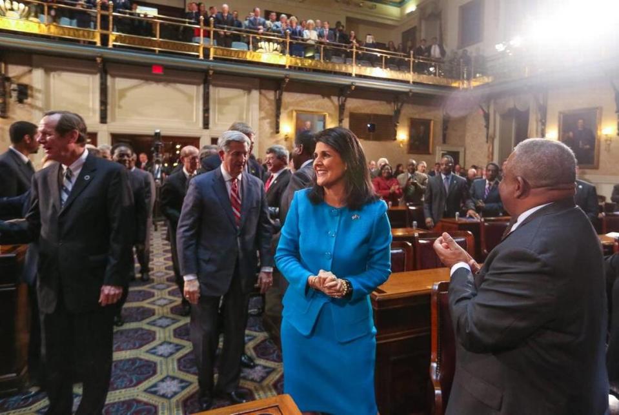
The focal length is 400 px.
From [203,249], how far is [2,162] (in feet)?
6.18

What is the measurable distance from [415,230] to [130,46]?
9430mm

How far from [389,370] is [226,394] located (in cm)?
114

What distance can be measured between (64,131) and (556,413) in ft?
8.12

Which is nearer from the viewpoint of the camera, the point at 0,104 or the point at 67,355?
the point at 67,355

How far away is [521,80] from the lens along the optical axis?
40.8 feet

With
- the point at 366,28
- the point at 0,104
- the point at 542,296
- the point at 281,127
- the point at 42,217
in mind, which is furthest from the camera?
the point at 366,28

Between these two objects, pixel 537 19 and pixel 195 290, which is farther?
pixel 537 19

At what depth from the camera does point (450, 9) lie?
53.2 ft

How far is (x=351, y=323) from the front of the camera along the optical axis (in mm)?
1736

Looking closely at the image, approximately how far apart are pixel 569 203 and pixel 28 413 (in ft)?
10.7

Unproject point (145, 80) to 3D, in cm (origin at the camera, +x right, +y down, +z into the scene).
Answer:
(-458, -353, 1115)

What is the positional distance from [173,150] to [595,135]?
12.2 metres

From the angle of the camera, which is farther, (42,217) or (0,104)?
(0,104)

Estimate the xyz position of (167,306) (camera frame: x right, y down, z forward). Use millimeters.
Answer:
(-1656, 1151, 4656)

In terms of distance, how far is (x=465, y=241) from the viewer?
3.51m

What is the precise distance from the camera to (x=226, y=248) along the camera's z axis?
8.59 ft

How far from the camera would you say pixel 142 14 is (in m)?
10.6

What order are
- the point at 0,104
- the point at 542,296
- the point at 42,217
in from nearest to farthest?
the point at 542,296, the point at 42,217, the point at 0,104

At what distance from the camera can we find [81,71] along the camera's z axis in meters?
10.5

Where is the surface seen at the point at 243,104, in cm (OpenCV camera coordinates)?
(-205, -316, 1231)

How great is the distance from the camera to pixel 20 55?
9.91 meters

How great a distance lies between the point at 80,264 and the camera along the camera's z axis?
218 cm
